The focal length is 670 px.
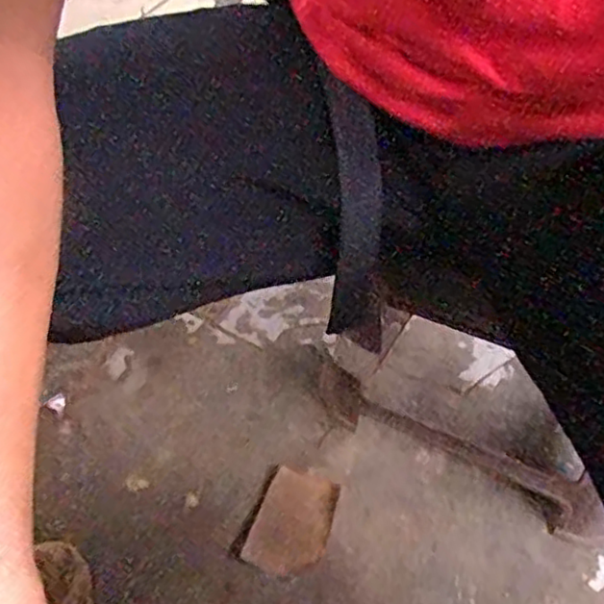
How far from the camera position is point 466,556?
2.124 feet

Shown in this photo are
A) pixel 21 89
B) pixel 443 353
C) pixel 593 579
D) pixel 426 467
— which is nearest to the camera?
pixel 21 89

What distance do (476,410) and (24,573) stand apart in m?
0.566

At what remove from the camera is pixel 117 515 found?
26.07 inches

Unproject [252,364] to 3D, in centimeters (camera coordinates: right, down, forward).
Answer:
(-5.8, 7.3, 77.6)

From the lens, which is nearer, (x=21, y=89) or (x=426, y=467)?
(x=21, y=89)

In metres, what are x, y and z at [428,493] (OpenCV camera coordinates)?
(0.129, 0.196, 0.684)

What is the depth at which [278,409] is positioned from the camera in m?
0.740

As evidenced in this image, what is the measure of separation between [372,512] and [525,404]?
0.206 metres

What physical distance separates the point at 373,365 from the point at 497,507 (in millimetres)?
198

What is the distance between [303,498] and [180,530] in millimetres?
126

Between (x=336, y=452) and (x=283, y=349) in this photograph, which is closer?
(x=336, y=452)

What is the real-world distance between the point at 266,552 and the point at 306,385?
191 mm

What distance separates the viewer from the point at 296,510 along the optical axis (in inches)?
26.17

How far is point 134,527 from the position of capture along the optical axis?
25.85 inches

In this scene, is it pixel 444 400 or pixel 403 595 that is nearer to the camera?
pixel 403 595

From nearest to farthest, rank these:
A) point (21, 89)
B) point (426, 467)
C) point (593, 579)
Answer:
point (21, 89), point (593, 579), point (426, 467)

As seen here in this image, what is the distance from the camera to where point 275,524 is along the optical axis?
657mm

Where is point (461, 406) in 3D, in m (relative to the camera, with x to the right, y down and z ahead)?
(0.174, 0.115, 0.736)

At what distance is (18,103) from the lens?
27.0 centimetres

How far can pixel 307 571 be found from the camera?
2.052 ft

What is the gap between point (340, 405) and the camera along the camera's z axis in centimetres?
73.6

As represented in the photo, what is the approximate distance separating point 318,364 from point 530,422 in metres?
0.236
